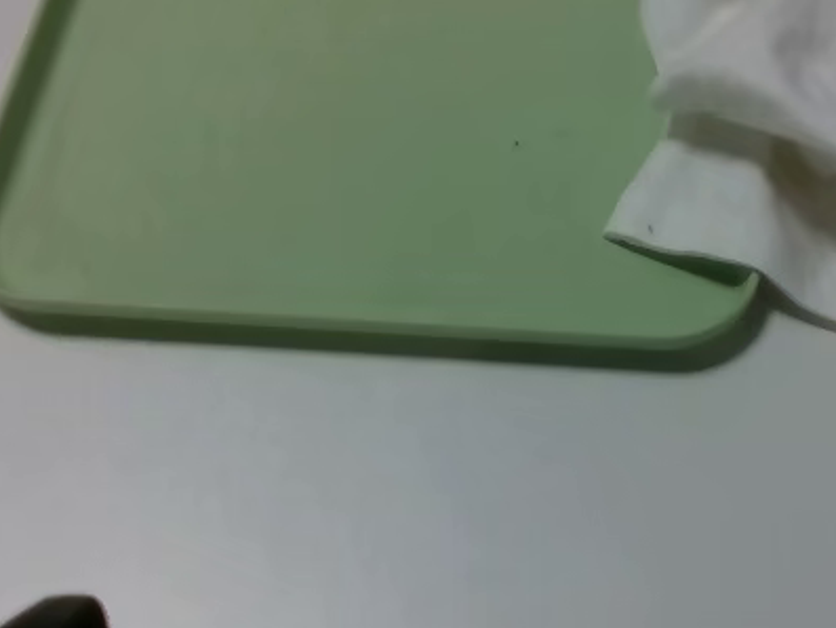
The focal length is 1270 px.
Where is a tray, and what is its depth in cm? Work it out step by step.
Position in the image: (329, 89)
Edges: (9, 99), (645, 99)
Size in pixels = 645 - 9 = 636 px
Physical size ≈ 22.0 cm
Depth = focal length × physical size / size in pixels = 1270 × 22.0 / 636 = 43.9 cm
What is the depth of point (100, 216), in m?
0.421
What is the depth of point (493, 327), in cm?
39.8
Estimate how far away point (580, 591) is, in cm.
35.6
